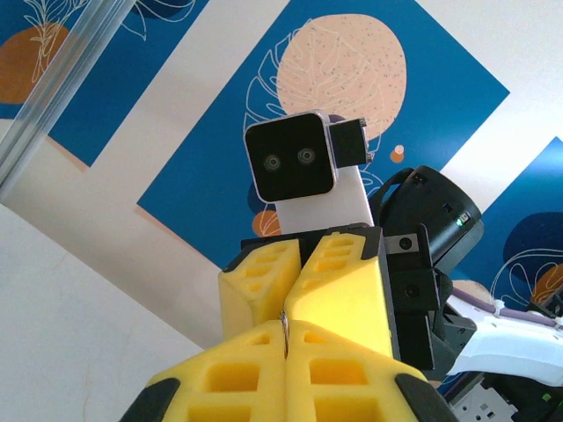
depth from camera for point 304,280
Report lengths in inches. Leave out the unit.
4.2

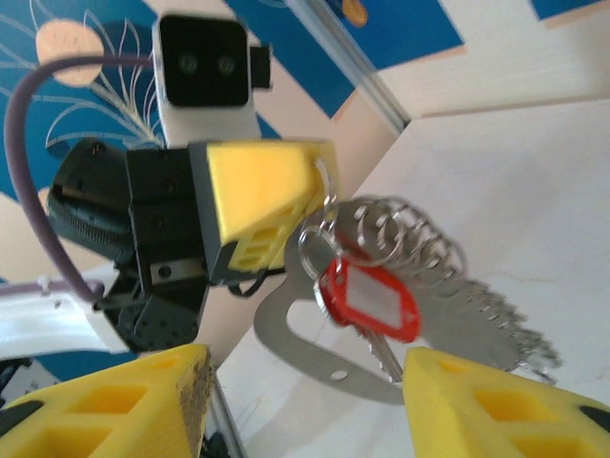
depth from camera for point 223,343
Report lengths in inches. Leave out the unit.
33.0

